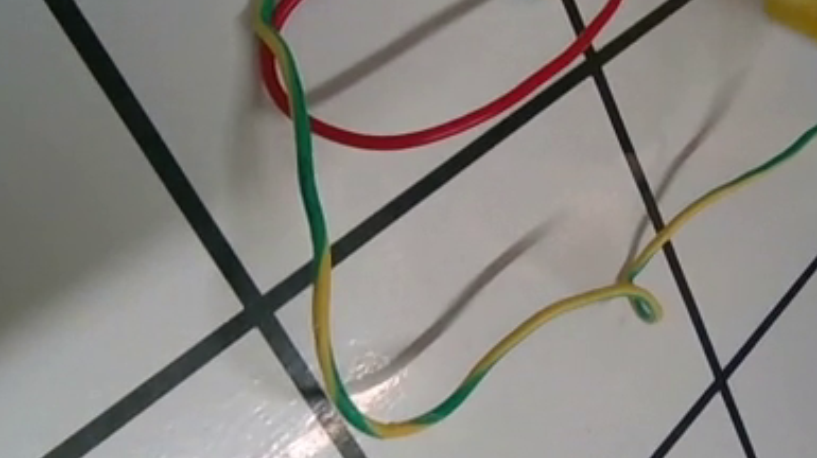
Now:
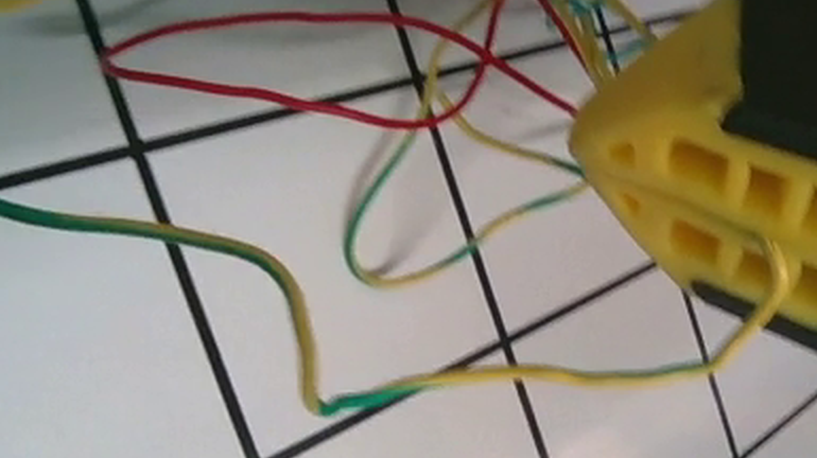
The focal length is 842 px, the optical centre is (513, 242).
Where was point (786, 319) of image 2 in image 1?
moved
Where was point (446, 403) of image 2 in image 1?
[532, 159]
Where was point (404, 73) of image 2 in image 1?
out of view
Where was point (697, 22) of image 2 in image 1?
moved
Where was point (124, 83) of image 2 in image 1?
out of view
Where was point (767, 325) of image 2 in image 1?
moved
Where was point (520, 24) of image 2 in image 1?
out of view
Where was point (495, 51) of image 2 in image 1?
out of view
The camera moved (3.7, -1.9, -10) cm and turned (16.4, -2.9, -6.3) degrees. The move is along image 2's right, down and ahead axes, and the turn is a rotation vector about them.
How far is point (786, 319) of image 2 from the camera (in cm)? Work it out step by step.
Same point in image 1: it moved, so can't triangulate
Estimated depth ≈ 15.8 cm
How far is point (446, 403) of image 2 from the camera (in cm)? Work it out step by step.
Same point in image 1: (532, 159)
Lens distortion: small
With the camera's turn undone = (532, 159) rotated by (-16.4, 2.9, 6.3) degrees = (571, 407)
Disparity in x = 571 − 446 = 125 px
Pixels from centre = 571 − 513 = 58 px
Depth = (focal length × move right − pixels from centre × move ahead) / disparity = (842 × 3.7 − 58 × (-10)) / 125 = (3115.4 − (-580)) / 125 = 3695.4 / 125 = 29.6 cm
